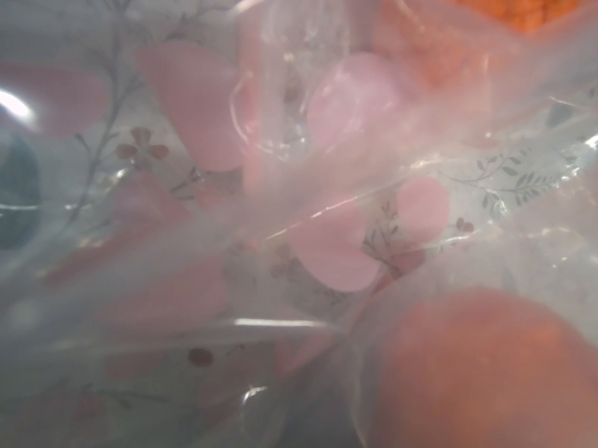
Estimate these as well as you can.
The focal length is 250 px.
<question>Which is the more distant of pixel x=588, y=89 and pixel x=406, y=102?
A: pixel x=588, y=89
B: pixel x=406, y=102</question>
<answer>A</answer>
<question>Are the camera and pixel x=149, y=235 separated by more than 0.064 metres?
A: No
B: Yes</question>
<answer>B</answer>
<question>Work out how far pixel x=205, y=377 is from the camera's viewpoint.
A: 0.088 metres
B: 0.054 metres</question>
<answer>A</answer>
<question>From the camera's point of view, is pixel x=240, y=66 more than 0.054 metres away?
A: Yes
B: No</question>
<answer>A</answer>
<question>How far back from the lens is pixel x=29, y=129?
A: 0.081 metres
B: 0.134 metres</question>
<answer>A</answer>
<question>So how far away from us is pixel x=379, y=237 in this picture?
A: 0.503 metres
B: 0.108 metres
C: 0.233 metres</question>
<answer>B</answer>
